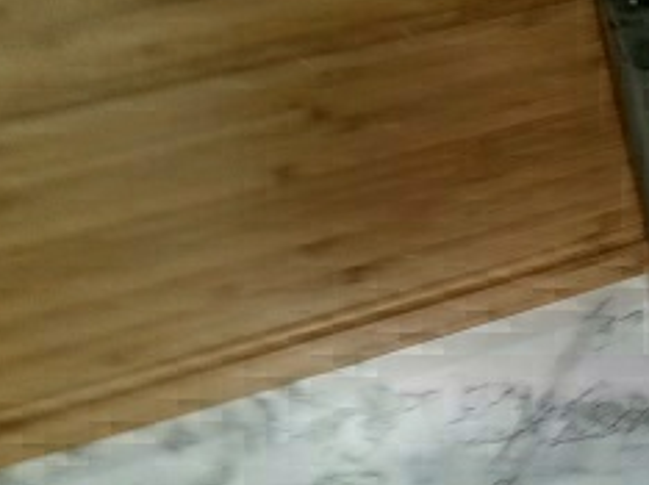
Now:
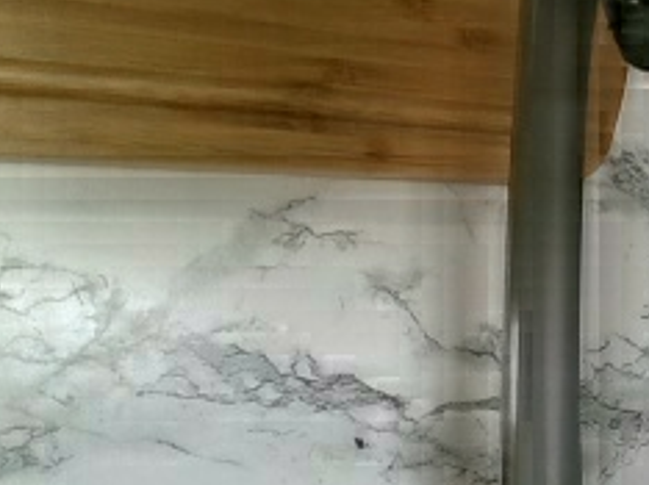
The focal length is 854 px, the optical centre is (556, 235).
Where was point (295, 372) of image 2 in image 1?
[634, 407]
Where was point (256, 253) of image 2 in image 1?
[590, 342]
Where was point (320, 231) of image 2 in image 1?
[621, 316]
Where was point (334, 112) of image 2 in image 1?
[612, 244]
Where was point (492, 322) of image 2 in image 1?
out of view
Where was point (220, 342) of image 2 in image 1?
[587, 401]
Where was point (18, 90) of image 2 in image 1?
[449, 294]
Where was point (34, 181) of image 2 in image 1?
[463, 339]
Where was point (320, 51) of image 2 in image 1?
[593, 211]
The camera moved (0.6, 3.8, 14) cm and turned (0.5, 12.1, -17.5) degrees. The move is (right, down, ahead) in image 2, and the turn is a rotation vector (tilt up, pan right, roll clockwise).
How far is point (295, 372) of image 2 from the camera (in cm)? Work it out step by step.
In image 1: (634, 407)
Lens distortion: small
With the camera's turn undone = (634, 407) rotated by (-0.5, -12.1, 17.5) degrees = (398, 404)
Parallax in x = 398 - 295 = 103 px
Pixels from centre = 398 - 556 = -158 px
Depth = (focal length · move right - pixels from centre · move ahead) / parallax = (854 · 0.6 - (-158) · 14) / 103 = (512.4 - (-2212)) / 103 = 2724.4 / 103 = 26.5 cm
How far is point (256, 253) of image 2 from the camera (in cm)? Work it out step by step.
In image 1: (590, 342)
Lens distortion: small
With the camera's turn undone = (590, 342) rotated by (-0.5, -12.1, 17.5) degrees = (375, 329)
Parallax in x = 375 - 256 = 119 px
Pixels from centre = 375 - 556 = -181 px
Depth = (focal length · move right - pixels from centre · move ahead) / parallax = (854 · 0.6 - (-181) · 14) / 119 = (512.4 - (-2534)) / 119 = 3046.4 / 119 = 25.6 cm
